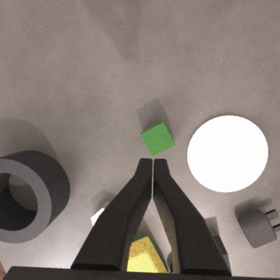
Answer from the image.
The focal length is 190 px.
The segment joining the coaster near x=227, y=153 and the charger near x=259, y=227 has a length of 0.101 m.
The distance of the spot at x=150, y=207 from the block near x=158, y=138 is about 0.109 m.
The segment joining the spot at x=4, y=205 and the spot at x=103, y=190 has a length of 0.140 m.
The camera is separated from the coaster near x=227, y=153 by 0.247 m.
From the lens, the charger near x=259, y=227 is about 0.237 m away.
The 3D distance between the spot at x=13, y=236 and the spot at x=120, y=55 comes to 0.266 m.
From the viewpoint of this photo, the block near x=158, y=138 is 0.226 m away.
The spot at x=13, y=236 has a depth from the camera of 0.249 m.
